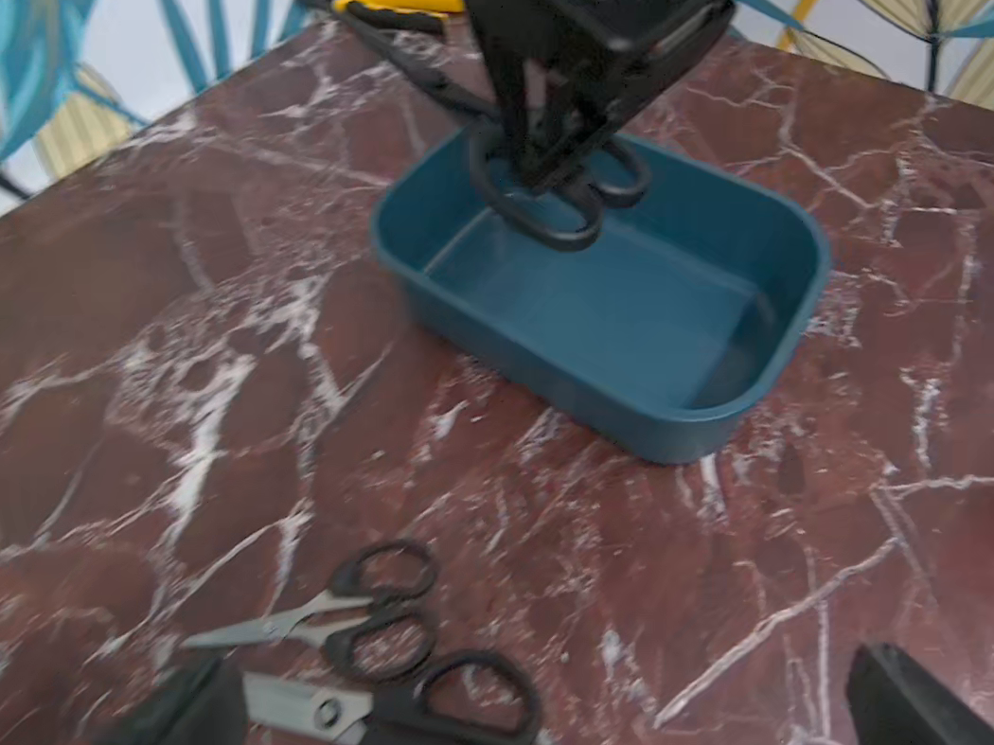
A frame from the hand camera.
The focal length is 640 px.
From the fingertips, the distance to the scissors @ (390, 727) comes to 8.5 inches.
